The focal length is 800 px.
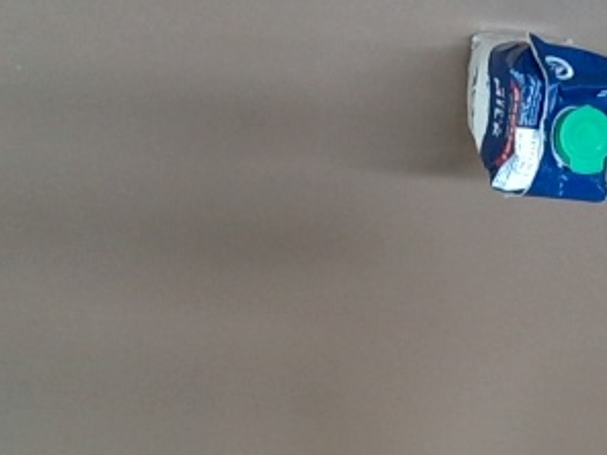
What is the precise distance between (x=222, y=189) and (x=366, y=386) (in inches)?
8.07

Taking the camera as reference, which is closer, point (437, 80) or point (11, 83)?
point (437, 80)

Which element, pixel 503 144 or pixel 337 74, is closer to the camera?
pixel 503 144

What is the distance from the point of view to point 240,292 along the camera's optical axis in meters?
0.666

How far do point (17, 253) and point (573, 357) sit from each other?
1.530 ft

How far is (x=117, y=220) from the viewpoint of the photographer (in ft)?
2.171

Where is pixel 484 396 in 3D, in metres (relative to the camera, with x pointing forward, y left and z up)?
(0.665, -0.154, -0.144)

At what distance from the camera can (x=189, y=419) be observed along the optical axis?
70.8 cm

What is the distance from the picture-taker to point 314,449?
0.701 metres

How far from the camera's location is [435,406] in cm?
67.4

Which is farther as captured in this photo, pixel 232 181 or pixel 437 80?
pixel 232 181

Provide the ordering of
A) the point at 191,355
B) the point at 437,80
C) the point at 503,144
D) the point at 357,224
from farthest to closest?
the point at 191,355 > the point at 357,224 > the point at 437,80 > the point at 503,144

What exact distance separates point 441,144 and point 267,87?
14.1 centimetres

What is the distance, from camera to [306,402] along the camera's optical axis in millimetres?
688

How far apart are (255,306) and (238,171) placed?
115mm

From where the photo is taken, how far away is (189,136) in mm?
633

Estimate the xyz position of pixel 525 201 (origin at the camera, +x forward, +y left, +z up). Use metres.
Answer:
(0.611, -0.176, 0.020)

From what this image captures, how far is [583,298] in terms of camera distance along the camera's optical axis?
0.628 meters

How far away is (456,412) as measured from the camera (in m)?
0.673

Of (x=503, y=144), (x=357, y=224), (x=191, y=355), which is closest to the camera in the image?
(x=503, y=144)

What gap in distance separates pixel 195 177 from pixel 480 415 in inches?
12.22

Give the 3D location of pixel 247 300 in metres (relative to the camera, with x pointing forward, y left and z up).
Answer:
(0.668, 0.045, -0.060)

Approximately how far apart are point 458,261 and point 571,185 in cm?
23.2
